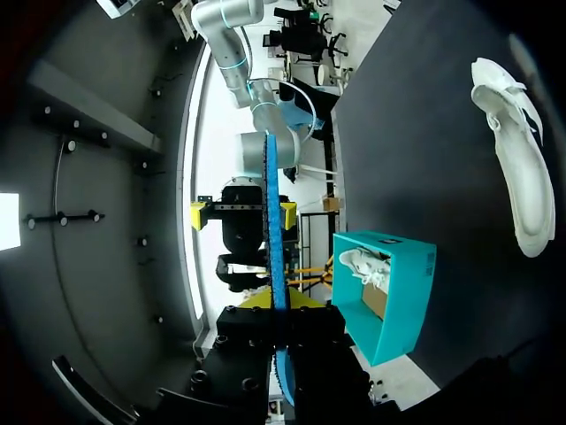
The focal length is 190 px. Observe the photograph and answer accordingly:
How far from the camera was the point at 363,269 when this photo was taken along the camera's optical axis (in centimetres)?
49.4

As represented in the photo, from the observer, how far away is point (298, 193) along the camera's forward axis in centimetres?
316.8

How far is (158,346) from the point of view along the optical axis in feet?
7.195

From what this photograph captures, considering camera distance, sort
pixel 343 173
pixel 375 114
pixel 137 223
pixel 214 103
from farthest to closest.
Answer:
pixel 214 103, pixel 137 223, pixel 343 173, pixel 375 114

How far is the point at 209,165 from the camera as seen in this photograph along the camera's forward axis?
3137 millimetres

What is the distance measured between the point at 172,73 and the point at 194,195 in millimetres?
2785

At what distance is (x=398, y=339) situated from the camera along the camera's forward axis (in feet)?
0.991

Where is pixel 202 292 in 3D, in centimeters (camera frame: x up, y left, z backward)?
(-148.2, 155.2, -322.4)

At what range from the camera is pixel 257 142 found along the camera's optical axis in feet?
1.303

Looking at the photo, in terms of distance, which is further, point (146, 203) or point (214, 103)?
point (214, 103)

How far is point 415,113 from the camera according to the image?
322mm

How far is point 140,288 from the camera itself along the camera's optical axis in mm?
2207

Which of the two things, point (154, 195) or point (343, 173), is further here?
point (154, 195)

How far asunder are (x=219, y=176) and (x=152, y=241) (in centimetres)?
168.4

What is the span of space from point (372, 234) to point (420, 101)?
0.428 metres

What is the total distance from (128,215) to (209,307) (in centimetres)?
230.8

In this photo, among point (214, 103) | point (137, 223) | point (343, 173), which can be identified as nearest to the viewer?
point (343, 173)

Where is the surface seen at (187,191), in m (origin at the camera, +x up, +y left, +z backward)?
(0.421, 1.551, -2.819)

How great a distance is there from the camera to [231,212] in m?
0.272

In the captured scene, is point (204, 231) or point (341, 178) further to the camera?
point (204, 231)

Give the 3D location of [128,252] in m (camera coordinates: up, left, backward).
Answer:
(-0.536, 2.288, -2.075)

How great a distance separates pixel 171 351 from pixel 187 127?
4320 millimetres

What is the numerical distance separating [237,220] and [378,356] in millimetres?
432
